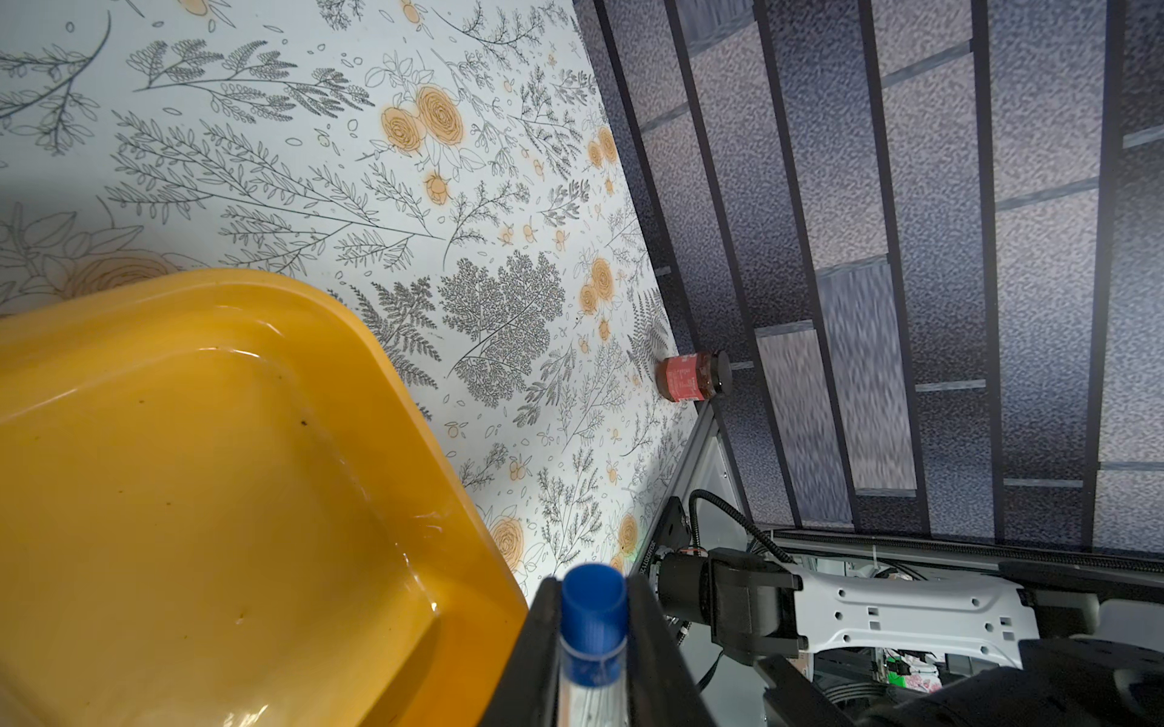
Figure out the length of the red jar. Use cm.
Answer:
Maybe 9.3 centimeters.
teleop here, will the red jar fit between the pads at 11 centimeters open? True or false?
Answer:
true
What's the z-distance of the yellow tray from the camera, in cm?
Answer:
Approximately 18.4 centimeters.
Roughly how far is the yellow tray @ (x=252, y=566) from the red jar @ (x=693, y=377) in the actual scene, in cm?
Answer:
Best guess: 43.0 centimeters.
